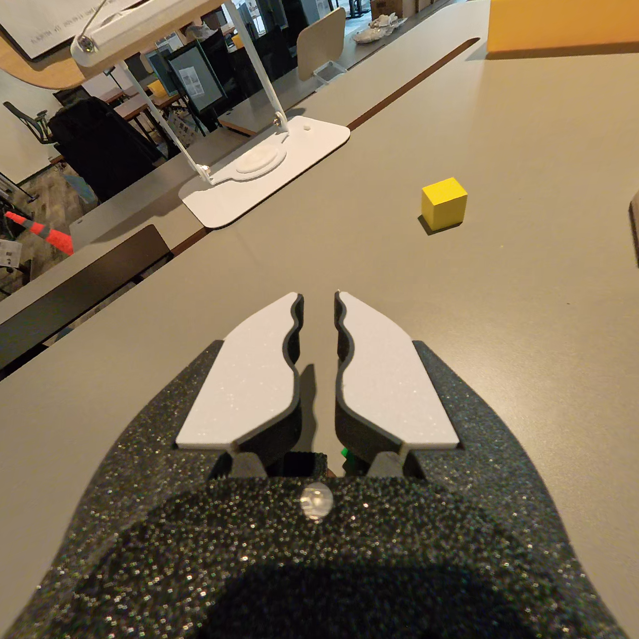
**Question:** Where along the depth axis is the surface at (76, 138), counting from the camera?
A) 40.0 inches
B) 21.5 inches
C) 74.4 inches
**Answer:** C)

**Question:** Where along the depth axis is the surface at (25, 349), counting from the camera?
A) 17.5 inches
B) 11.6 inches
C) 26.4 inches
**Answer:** B)

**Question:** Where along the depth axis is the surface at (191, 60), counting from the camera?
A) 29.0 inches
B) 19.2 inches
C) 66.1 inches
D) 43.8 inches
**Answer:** C)

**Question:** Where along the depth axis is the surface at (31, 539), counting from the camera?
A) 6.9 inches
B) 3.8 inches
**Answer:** A)

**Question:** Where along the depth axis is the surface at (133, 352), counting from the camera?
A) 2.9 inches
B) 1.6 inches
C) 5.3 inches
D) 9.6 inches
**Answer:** D)

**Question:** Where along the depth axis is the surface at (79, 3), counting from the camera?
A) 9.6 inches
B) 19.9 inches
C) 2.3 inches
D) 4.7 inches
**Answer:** A)

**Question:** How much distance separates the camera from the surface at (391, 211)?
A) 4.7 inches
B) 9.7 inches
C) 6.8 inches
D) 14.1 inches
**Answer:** B)

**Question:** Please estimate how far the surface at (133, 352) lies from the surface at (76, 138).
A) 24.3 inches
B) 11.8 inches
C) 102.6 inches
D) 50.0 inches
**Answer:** C)

